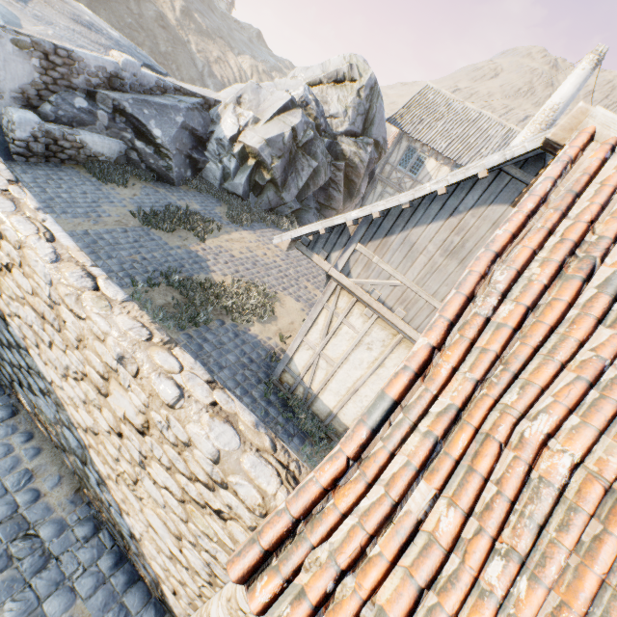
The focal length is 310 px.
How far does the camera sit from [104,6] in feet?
107

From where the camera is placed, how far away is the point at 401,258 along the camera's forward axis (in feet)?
14.9

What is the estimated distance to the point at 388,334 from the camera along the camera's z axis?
516 centimetres

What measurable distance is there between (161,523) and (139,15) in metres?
55.9

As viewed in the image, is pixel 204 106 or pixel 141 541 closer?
pixel 141 541

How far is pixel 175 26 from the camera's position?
149ft

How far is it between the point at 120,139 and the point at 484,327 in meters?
13.1

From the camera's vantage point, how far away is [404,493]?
178 cm

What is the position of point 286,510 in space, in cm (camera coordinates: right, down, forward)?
(-12, 116, 177)

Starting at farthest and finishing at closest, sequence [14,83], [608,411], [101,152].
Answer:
[101,152] → [14,83] → [608,411]

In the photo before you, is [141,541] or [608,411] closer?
[608,411]

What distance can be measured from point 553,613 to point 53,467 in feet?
17.2

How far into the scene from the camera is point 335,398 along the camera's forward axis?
6.11 metres

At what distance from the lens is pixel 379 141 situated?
54.3 feet

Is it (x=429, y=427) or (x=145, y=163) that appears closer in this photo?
(x=429, y=427)

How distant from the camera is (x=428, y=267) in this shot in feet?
14.3

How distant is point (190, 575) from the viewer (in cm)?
291

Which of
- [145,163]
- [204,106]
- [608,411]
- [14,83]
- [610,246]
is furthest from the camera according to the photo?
[204,106]

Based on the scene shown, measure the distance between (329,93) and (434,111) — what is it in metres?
7.72

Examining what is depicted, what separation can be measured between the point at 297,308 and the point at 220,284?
8.04 ft

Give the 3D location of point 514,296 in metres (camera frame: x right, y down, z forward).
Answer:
(1.45, -0.09, 2.18)

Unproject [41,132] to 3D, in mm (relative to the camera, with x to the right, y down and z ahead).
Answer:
(-7561, -4990, 8750)

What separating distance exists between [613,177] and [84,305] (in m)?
4.44
